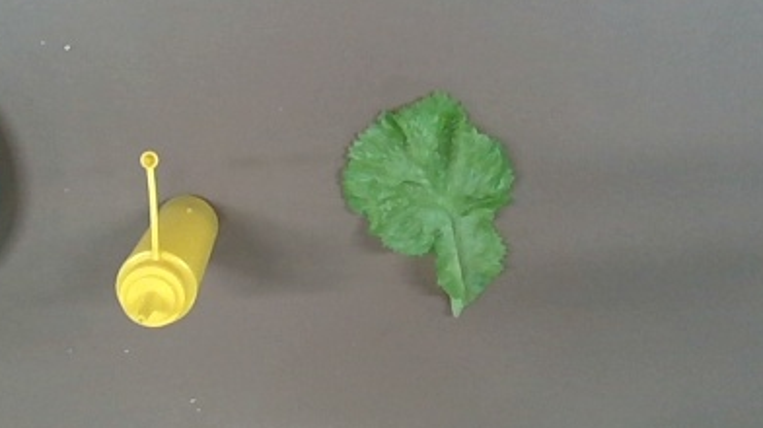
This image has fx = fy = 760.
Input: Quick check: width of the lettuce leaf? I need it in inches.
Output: That'd be about 6 inches.
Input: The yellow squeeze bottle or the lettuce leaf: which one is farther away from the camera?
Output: The lettuce leaf is further away.
